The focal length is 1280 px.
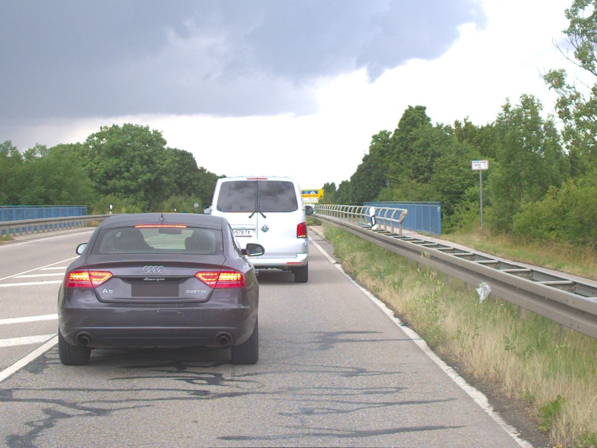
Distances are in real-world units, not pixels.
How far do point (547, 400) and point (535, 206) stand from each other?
28520 millimetres

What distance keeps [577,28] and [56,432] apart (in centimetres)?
2140

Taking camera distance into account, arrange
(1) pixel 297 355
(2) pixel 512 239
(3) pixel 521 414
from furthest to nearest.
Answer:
(2) pixel 512 239 > (1) pixel 297 355 > (3) pixel 521 414

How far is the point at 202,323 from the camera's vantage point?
10.8 m

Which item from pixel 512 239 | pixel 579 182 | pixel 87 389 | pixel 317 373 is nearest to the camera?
pixel 87 389

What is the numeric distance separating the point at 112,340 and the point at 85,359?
0.51 meters

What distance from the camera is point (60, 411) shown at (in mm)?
9321

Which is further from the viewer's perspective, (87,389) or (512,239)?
(512,239)

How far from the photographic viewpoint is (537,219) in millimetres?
36613

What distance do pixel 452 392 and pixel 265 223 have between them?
12651 mm

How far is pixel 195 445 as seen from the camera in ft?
26.1

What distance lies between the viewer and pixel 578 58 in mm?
28130

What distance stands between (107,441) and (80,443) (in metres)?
0.17

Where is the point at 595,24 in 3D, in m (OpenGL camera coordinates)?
(6.41, 4.26, -27.60)

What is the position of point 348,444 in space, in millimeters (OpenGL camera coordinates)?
(317, -1382, -8095)

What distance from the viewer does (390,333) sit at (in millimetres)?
14753

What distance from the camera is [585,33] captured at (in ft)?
90.6

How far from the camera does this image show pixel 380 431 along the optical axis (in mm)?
8600

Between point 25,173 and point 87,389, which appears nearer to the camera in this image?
point 87,389

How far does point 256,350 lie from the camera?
11491 millimetres

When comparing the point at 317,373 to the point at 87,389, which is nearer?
the point at 87,389

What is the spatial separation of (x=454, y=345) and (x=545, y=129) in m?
29.4

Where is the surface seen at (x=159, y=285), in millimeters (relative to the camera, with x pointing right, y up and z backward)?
(-1190, -520, -10985)
